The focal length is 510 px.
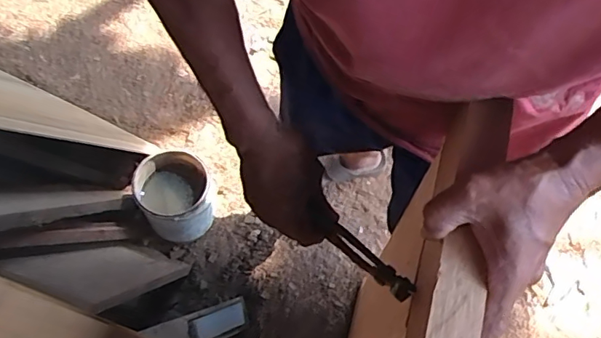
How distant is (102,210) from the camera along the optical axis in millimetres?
1166

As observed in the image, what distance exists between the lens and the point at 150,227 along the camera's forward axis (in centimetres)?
126.6

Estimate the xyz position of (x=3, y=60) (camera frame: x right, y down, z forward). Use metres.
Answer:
(-0.852, -0.309, 1.450)

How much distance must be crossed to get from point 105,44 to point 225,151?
0.55 m

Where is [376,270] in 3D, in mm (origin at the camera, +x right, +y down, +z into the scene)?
(70, 93, 462)

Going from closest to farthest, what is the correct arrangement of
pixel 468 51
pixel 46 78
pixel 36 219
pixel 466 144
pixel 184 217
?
pixel 468 51 → pixel 466 144 → pixel 36 219 → pixel 184 217 → pixel 46 78

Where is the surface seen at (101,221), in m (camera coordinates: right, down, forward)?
(-0.457, 0.121, 1.149)

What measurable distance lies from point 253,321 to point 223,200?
0.34 metres

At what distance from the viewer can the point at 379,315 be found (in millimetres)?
830

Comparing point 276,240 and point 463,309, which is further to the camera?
point 276,240

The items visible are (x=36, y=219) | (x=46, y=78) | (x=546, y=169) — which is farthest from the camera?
(x=46, y=78)

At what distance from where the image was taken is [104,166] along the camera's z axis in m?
1.47

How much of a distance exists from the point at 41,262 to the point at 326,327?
25.16 inches

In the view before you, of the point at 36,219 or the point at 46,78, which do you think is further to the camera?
the point at 46,78

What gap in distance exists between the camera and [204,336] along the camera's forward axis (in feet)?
3.46

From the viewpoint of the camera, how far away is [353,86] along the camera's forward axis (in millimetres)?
528

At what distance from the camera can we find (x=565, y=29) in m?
0.27

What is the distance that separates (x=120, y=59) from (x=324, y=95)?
1112mm

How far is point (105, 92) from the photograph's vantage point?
1483 mm

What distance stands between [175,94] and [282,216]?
1.06 m

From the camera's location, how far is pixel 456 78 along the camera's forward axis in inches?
14.03

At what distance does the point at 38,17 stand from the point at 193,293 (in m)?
1.04

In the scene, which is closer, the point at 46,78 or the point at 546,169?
the point at 546,169
